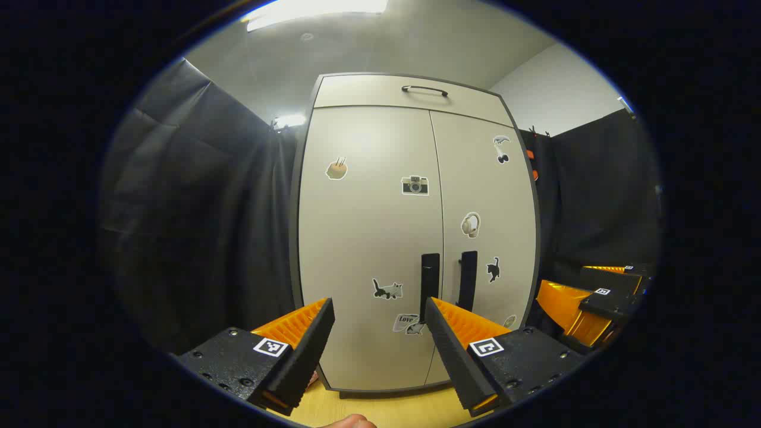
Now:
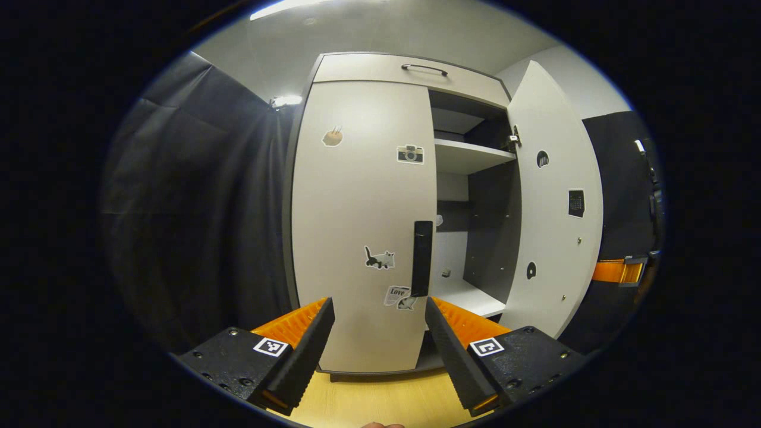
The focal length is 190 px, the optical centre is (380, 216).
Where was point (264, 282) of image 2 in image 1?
[270, 305]
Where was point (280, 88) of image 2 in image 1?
[281, 108]
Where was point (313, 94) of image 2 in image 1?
[315, 121]
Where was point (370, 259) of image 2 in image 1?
[378, 290]
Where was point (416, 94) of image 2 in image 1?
[418, 118]
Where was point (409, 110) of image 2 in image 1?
[412, 138]
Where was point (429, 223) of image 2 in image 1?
[436, 256]
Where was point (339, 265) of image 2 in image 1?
[347, 297]
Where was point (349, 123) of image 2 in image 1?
[352, 153]
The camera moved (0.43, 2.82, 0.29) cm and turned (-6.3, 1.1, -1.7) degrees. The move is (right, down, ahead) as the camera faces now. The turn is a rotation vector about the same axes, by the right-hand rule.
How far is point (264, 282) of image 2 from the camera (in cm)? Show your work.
Match in image 1: (270, 305)
Lens distortion: too large to triangulate
Depth by eye ≈ 84.3 cm
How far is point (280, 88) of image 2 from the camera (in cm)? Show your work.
Match in image 1: (281, 108)
Lens distortion: too large to triangulate
Depth by eye ≈ 97.7 cm
